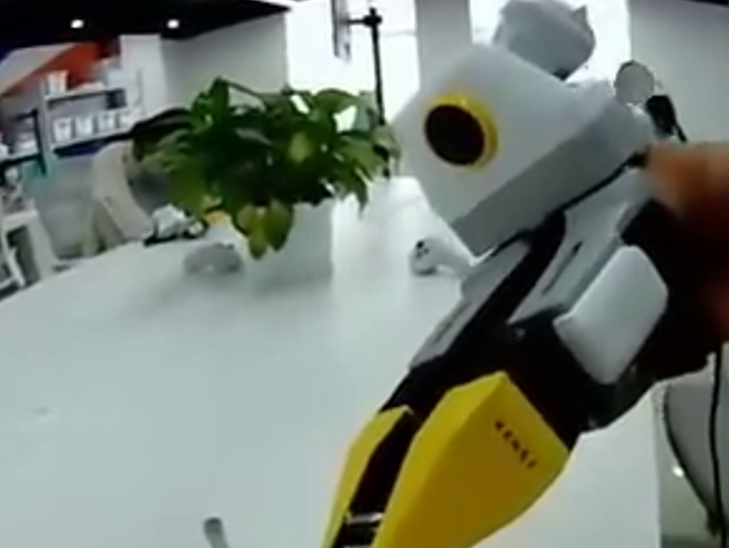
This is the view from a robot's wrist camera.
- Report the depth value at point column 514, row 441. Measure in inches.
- It's about 4.0 in away.
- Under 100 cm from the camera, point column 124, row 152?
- nope
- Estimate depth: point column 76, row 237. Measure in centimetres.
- Roughly 184.7 cm.
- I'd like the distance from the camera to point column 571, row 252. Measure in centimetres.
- 13.5 cm from the camera.
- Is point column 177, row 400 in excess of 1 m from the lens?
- nope
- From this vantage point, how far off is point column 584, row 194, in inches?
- The depth is 6.2 in.
